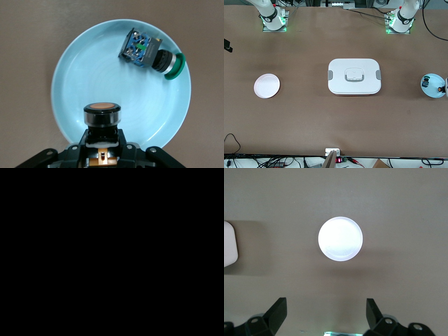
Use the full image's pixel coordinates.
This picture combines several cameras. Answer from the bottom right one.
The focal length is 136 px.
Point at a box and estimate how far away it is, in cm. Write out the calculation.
Pixel: (229, 247)
Opposite edges: (231, 224), (231, 264)
Size in pixels = 264 - 224 = 40 px
Physical size ≈ 17.7 cm
Distance = focal length · physical size / size in pixels = 136 · 17.7 / 40 = 60.2 cm
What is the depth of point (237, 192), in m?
0.579
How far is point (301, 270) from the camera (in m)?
0.628
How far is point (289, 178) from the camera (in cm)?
55.2
